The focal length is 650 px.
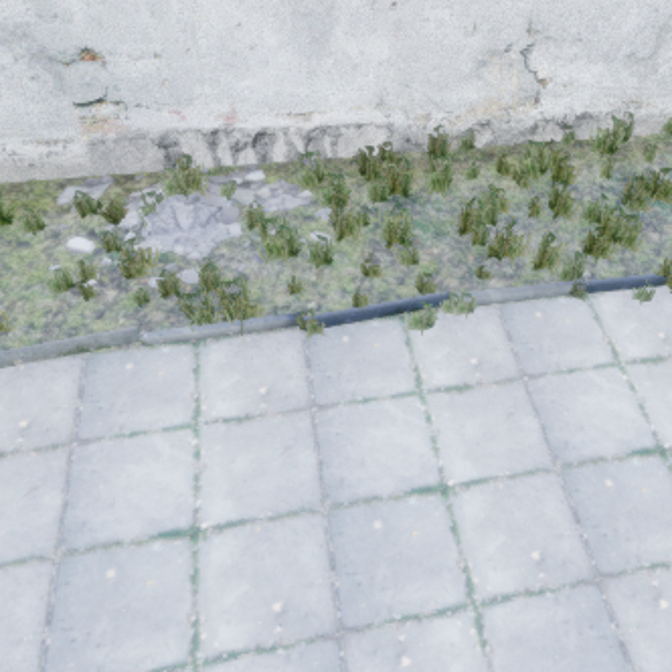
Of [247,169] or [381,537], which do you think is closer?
[381,537]

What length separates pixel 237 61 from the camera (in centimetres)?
751

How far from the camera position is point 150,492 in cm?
553

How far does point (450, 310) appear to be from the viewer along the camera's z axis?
6573 mm

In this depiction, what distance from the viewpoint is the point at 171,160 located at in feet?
27.4

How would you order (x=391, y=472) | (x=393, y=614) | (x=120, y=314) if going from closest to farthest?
1. (x=393, y=614)
2. (x=391, y=472)
3. (x=120, y=314)

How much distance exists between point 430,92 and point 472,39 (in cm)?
76

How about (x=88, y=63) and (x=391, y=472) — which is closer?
(x=391, y=472)

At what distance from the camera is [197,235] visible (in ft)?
24.9

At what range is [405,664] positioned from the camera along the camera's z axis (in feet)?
14.5

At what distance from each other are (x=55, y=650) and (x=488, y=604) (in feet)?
10.0

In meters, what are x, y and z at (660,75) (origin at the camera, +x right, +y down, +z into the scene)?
(4.18, -3.34, 7.91)

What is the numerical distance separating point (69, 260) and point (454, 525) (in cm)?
495

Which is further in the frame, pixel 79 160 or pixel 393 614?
pixel 79 160

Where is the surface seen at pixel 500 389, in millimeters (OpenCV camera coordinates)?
(1572, 513, 5912)

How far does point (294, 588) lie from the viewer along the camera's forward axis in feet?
16.0

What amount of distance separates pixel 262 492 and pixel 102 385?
6.26 ft

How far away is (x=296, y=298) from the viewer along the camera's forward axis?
6.88 metres

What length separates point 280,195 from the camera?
8006mm

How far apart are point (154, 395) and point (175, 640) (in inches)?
87.3

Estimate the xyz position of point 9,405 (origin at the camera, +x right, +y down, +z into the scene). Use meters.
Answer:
(-2.78, 0.64, 6.23)

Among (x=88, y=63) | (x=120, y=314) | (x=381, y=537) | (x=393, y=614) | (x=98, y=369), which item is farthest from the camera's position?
(x=88, y=63)

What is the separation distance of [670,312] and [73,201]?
6.78 metres
